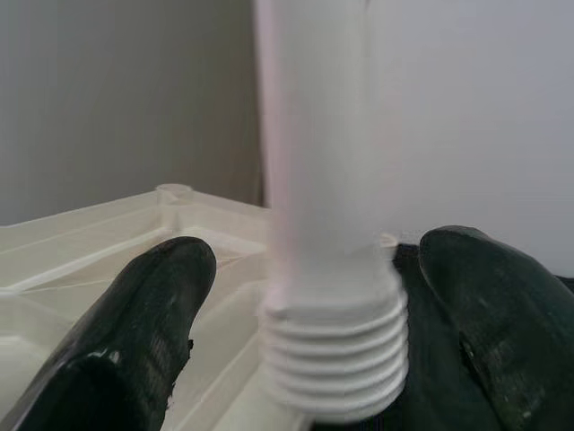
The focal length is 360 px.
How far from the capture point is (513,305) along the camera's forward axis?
0.067m

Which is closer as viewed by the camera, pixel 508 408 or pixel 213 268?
pixel 508 408

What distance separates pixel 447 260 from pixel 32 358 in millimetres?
250

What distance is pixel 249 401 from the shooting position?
200 mm

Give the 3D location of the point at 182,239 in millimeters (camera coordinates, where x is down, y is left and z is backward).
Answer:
(7, 27, -94)

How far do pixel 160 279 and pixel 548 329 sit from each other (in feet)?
0.233

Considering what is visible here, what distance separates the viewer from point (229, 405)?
19.9 cm

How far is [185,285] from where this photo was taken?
7.7 cm

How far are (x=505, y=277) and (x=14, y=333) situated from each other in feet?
0.928

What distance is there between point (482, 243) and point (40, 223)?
41.0 centimetres

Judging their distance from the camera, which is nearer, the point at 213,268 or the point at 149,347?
the point at 149,347

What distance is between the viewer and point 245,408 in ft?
0.641

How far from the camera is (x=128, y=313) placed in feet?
0.207

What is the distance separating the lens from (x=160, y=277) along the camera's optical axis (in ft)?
0.238

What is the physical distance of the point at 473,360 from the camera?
77 millimetres

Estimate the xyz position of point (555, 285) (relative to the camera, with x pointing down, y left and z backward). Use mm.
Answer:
(14, -52, -70)

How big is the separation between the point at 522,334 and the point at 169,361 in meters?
0.064

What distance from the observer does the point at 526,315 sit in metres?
0.065

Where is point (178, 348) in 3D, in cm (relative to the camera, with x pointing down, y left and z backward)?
(2.7, 2.1, -7.0)
